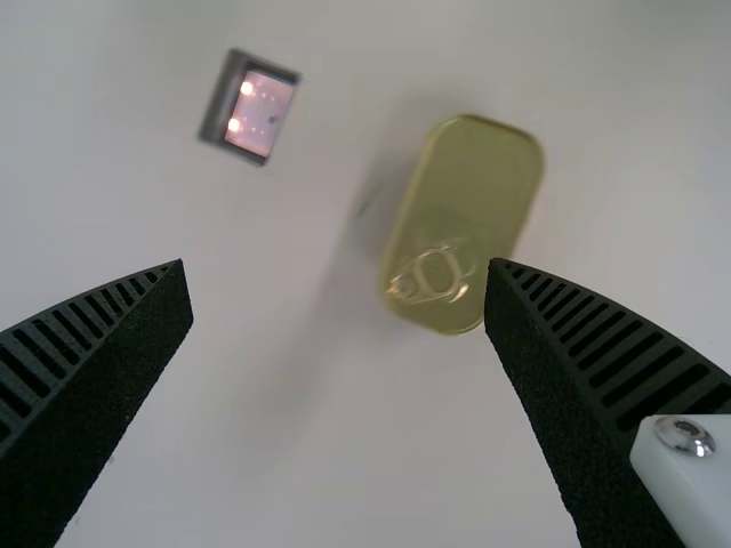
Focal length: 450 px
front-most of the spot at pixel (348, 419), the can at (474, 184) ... can at (474, 184)
